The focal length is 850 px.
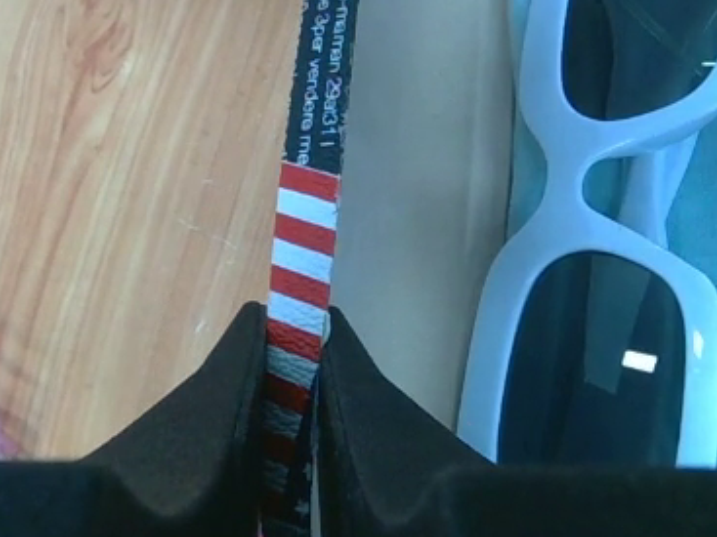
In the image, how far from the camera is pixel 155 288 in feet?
0.796

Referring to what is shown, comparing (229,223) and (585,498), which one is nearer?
(585,498)

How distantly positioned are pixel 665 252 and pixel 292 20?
0.461ft

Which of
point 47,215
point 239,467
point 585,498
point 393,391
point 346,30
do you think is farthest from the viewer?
point 47,215

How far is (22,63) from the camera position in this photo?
274 mm

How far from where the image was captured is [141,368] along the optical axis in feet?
0.786

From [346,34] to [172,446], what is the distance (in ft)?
0.231

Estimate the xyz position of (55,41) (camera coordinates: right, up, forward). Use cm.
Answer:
(-10.1, 7.6, 27.1)

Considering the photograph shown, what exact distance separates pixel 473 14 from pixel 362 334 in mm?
75

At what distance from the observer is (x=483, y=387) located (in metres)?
0.155

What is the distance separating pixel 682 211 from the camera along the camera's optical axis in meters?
0.157

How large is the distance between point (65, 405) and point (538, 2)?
0.172 metres

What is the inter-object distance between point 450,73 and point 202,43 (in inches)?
4.43

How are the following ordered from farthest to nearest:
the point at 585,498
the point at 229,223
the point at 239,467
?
the point at 229,223 > the point at 239,467 > the point at 585,498

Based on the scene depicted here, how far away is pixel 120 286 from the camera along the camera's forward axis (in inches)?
9.70

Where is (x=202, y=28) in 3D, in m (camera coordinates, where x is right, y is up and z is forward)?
(-0.048, 0.074, 0.254)

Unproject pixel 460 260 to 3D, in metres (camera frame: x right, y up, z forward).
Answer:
(0.019, 0.002, 0.164)

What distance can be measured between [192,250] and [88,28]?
0.088 meters

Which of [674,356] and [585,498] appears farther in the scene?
[674,356]

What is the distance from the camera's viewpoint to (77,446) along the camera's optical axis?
0.795ft

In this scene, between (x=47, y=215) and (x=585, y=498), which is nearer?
(x=585, y=498)

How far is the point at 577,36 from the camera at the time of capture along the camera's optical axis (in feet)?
0.543

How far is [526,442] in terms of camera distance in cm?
15.5
